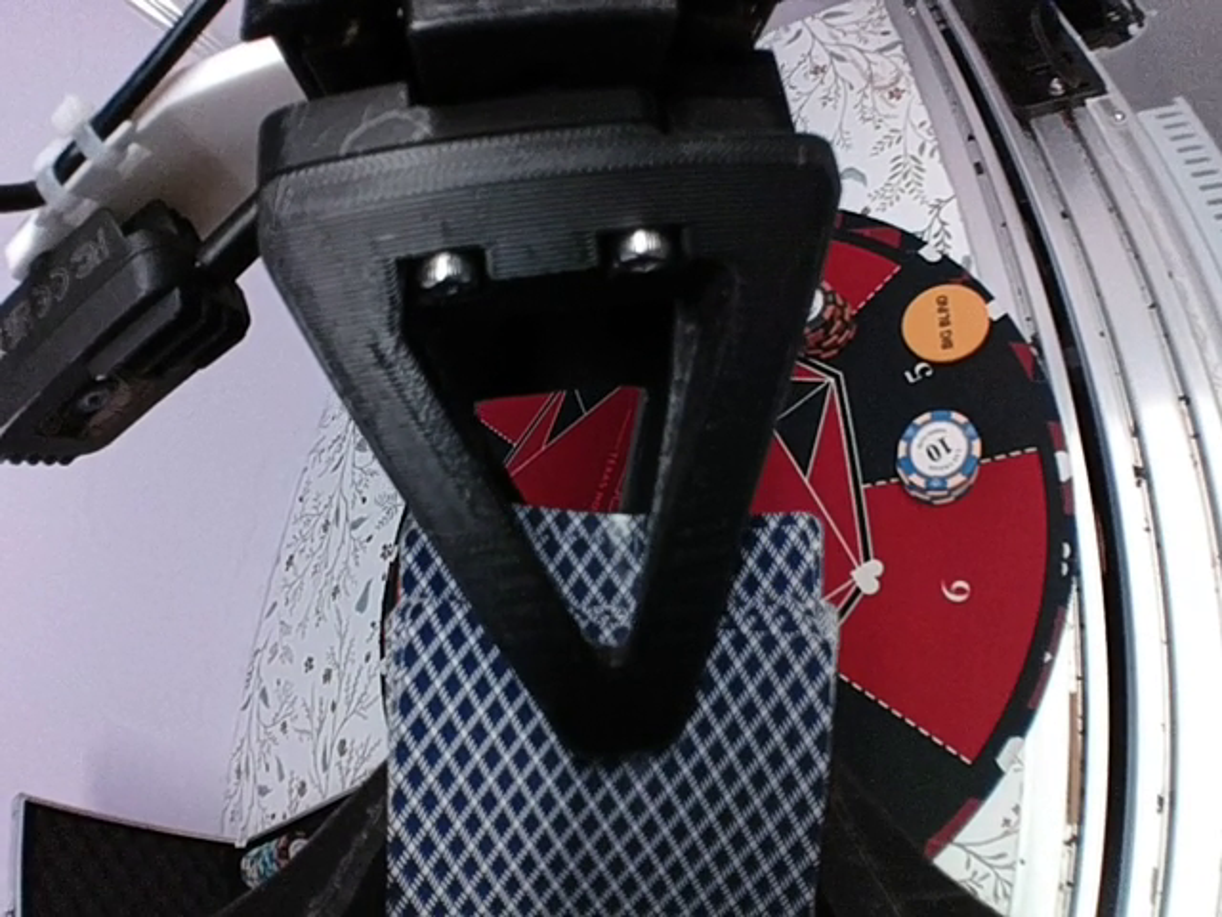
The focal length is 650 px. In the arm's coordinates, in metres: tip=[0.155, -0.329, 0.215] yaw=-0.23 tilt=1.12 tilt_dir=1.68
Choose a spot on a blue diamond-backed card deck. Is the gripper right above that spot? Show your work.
Blue diamond-backed card deck: pixel (764, 765)
Where the gripper would land: (608, 780)
Gap right in the image ≈ 0.030 m
Gap up in the image ≈ 0.000 m
Image right, in the arm's axes = (cos(yaw), sin(yaw)) = (cos(-0.23), sin(-0.23)) = (0.974, -0.228)
Image up, in the arm's axes = (-sin(yaw), cos(yaw)) = (0.228, 0.974)
Move = gap right × image right + gap up × image up = 0.030 × (0.974, -0.228) + 0.000 × (0.228, 0.974) = (0.029, -0.007) m
Target = tip + move = (0.155, -0.329) + (0.029, -0.007) = (0.184, -0.336) m
Length of the move = √(0.029² + (-0.007)²) = 0.030 m
Lined up (within 0.02 m)? 0.030 ≥ 0.02, so no
